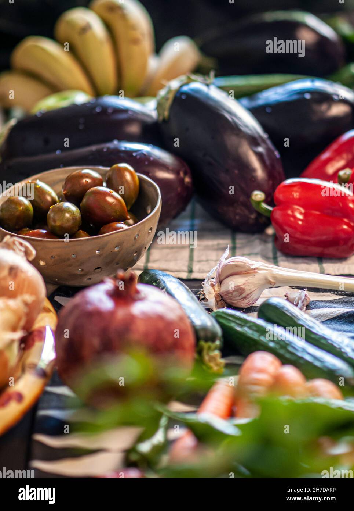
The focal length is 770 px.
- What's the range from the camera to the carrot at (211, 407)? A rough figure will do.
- Its depth is about 48 cm.
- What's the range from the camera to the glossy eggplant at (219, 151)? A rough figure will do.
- Its depth is about 72 cm.
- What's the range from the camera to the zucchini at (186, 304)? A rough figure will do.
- Its depth is about 54 cm.
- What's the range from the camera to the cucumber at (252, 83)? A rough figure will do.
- Its depth is about 92 cm.
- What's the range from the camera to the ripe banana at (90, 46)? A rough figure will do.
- Its depth is about 107 cm.
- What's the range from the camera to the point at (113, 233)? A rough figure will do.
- Its depth is about 56 cm.
